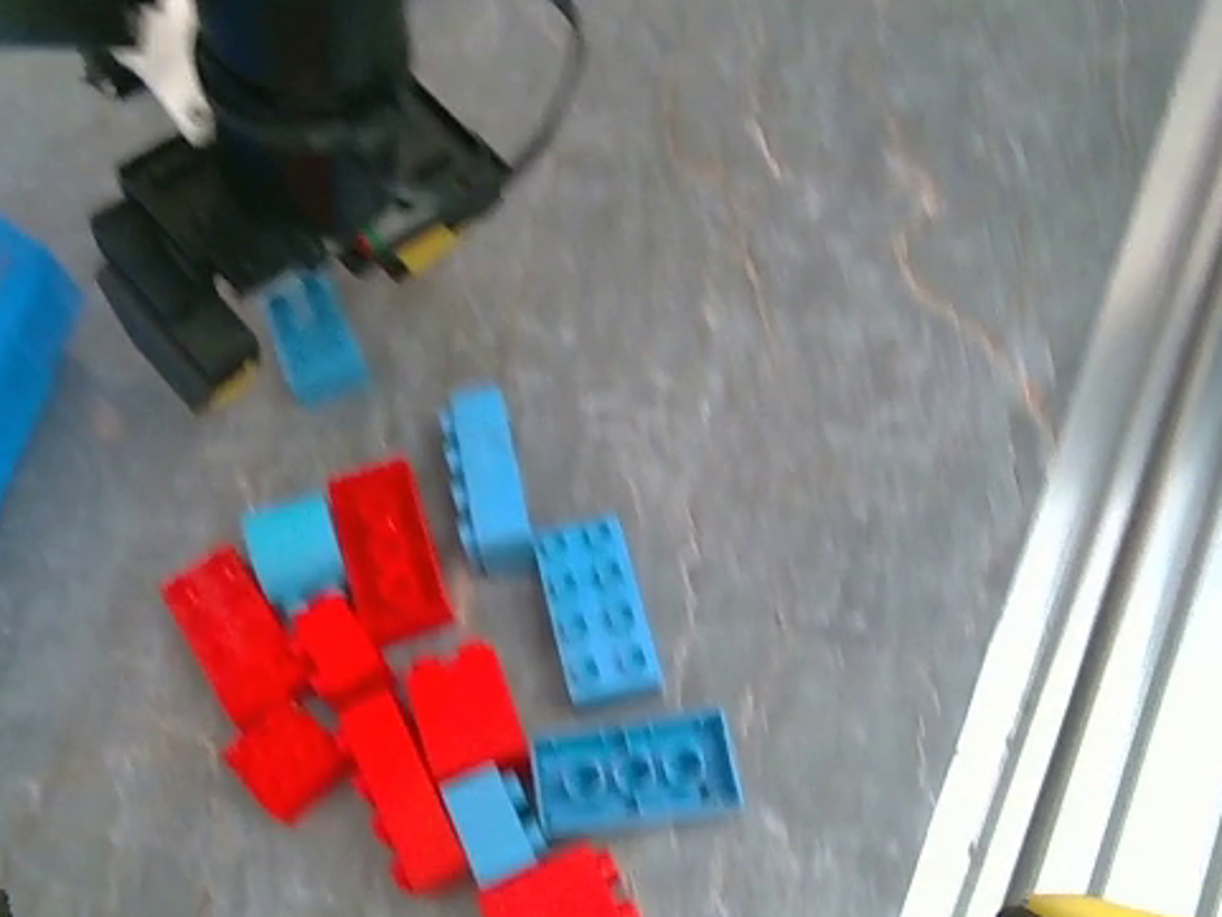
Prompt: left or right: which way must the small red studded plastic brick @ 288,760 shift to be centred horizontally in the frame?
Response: right

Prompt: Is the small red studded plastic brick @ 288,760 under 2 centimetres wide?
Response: nope

